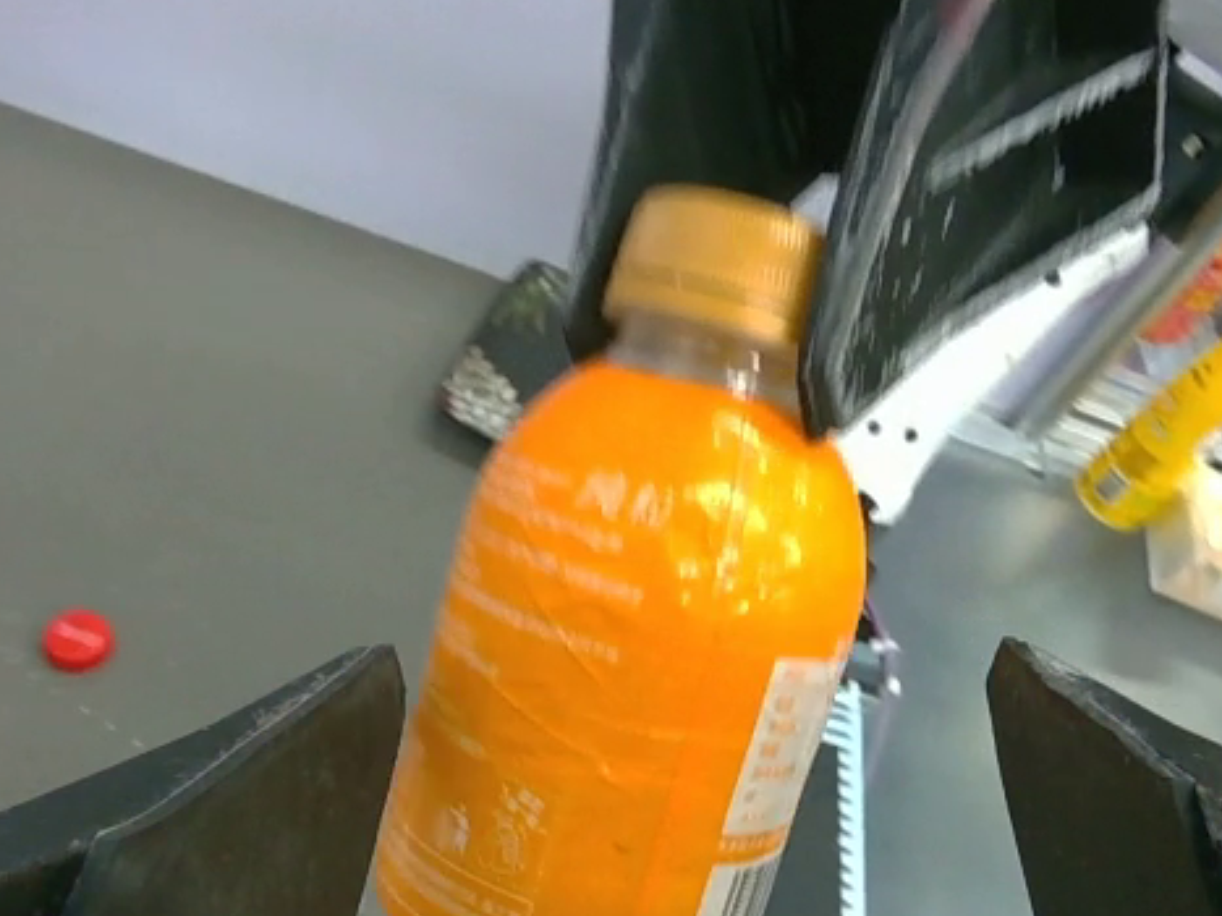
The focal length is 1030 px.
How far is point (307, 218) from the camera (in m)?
0.75
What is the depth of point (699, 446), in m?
0.14
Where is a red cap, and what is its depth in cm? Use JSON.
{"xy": [79, 639], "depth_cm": 49.3}
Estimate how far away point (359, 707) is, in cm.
13.3
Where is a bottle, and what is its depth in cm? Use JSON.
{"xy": [650, 616], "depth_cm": 13.3}
